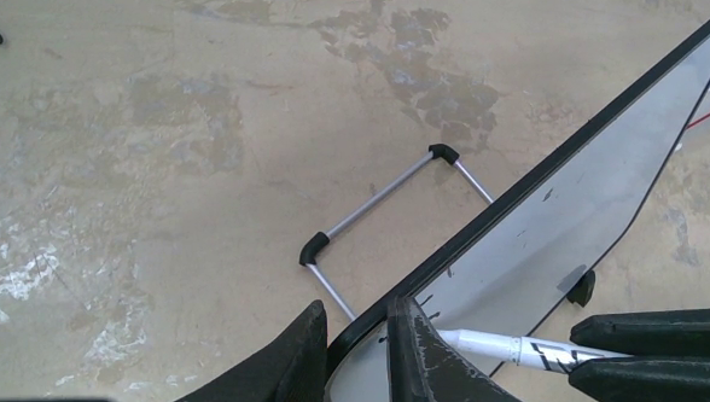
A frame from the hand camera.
* **range to the surface at x=517, y=390:** 0.365 meters
* **range to the surface at x=656, y=5:** 0.567 meters
* **range to the surface at x=361, y=161:** 0.400 meters
* **range to the surface at x=186, y=97:** 0.384 meters
* **range to the surface at x=27, y=390:** 0.296 meters
* **range to the surface at x=350, y=278:** 0.365 meters
* **depth of the surface at x=534, y=94:** 0.471 meters
